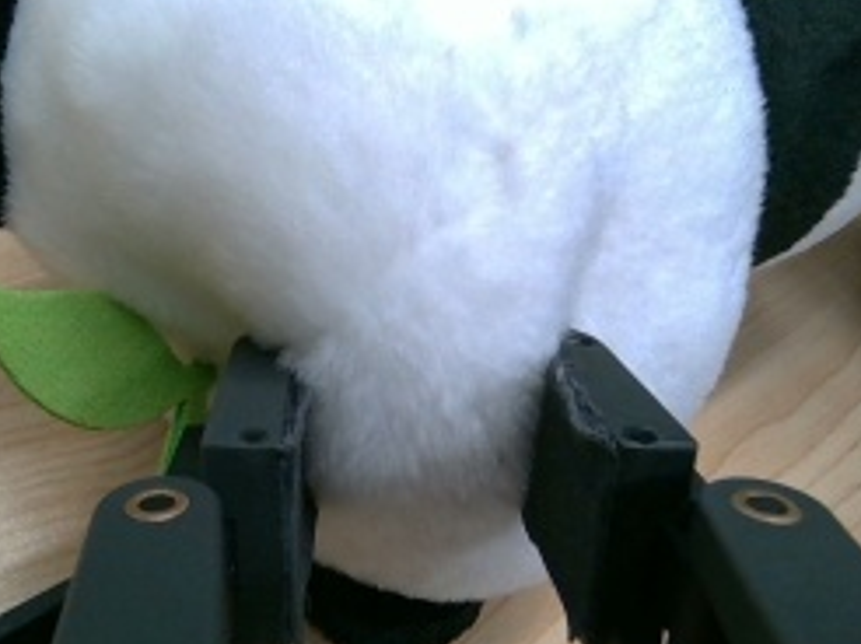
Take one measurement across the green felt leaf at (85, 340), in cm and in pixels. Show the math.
Actual size ≈ 1.9 cm
Edges: (75, 422), (91, 294)
Size in the image = √((91 − 75)² + (422 − 294)²) = 129 px
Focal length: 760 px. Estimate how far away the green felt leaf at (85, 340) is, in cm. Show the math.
Depth = focal length × actual size / size in the image = 760 × 1.9 / 129 = 11.2 cm
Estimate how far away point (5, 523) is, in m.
0.138
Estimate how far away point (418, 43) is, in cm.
9.2
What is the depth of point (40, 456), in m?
0.146
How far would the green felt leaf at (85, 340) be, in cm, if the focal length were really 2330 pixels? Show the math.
Depth = focal length × actual size / size in the image = 2330 × 1.9 / 129 = 34.3 cm
